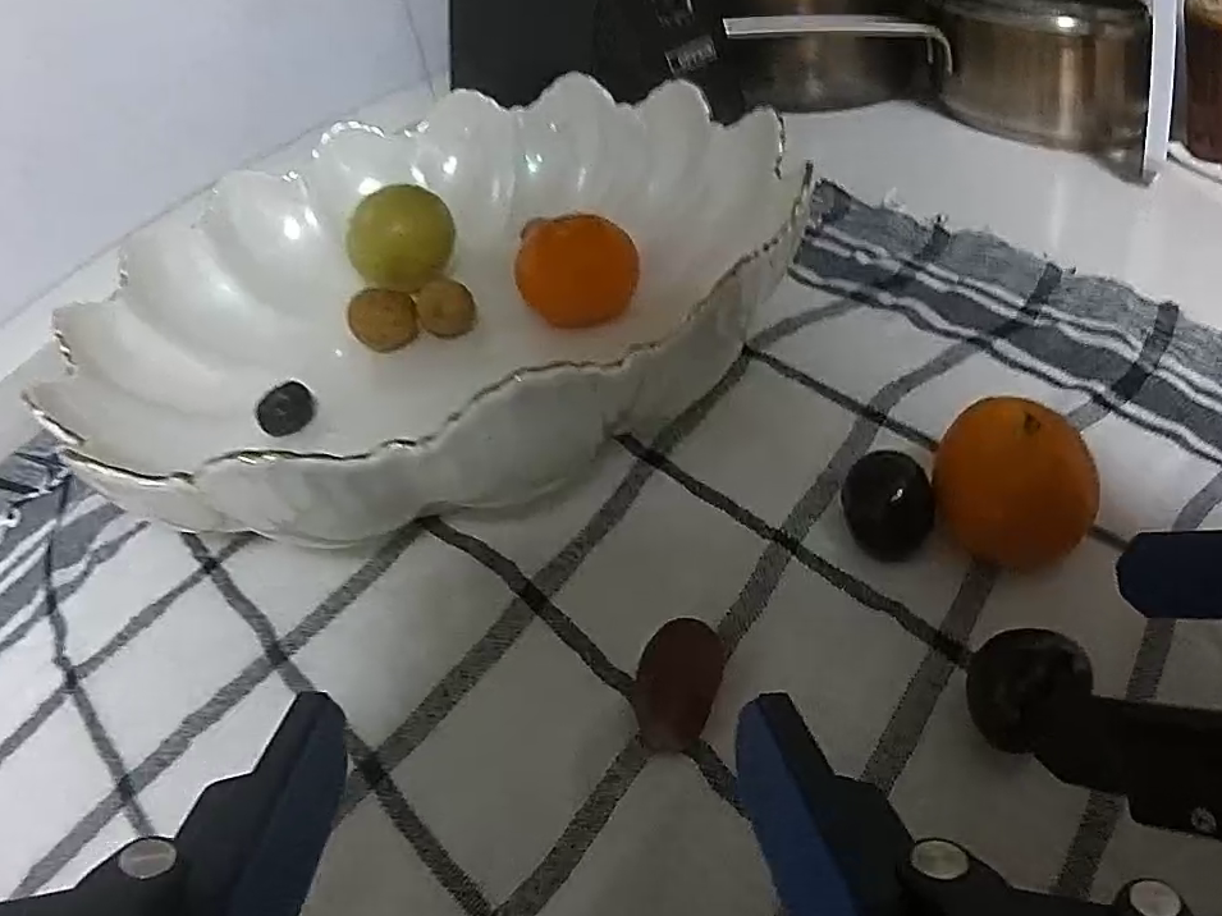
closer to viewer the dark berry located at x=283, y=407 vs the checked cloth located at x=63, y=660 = The checked cloth
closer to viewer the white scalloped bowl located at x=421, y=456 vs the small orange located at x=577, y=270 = The white scalloped bowl
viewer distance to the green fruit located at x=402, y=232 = 30.9 centimeters
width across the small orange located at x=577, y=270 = 4.5 centimeters
